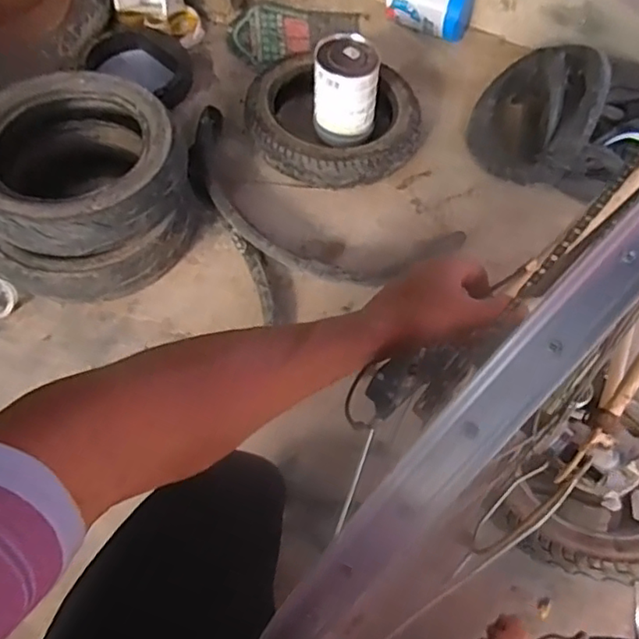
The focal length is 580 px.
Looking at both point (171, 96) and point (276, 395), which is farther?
point (171, 96)

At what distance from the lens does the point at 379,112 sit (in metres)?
1.353

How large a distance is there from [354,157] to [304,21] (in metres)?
0.572

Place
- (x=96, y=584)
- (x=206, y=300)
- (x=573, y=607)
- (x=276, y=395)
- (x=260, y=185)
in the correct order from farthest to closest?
(x=260, y=185)
(x=206, y=300)
(x=573, y=607)
(x=96, y=584)
(x=276, y=395)

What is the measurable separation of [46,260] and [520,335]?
1.000m

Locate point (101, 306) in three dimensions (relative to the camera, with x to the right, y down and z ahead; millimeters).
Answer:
(-391, -13, 1117)

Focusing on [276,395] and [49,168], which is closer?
[276,395]

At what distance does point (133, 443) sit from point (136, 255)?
0.801m

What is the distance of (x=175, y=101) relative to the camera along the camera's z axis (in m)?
1.403

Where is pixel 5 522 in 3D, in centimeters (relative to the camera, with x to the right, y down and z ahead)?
(-13.9, 9.2, 26.4)

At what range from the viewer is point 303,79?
135.3 cm

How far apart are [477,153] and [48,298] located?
2.990 ft

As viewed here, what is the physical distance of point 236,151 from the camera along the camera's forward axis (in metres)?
1.410

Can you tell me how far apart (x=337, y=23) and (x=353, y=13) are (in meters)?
0.053

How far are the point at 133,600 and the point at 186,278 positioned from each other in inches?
27.13

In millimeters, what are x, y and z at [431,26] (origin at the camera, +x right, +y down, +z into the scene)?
(283, -695, 1527)

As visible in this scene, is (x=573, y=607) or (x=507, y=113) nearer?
(x=573, y=607)

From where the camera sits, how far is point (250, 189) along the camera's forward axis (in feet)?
4.046

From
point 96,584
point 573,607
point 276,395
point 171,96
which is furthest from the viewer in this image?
point 171,96

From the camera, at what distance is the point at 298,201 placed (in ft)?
4.076

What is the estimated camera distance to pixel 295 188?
1.251 metres

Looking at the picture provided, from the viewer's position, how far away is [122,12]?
1526mm

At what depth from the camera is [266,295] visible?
1107 millimetres
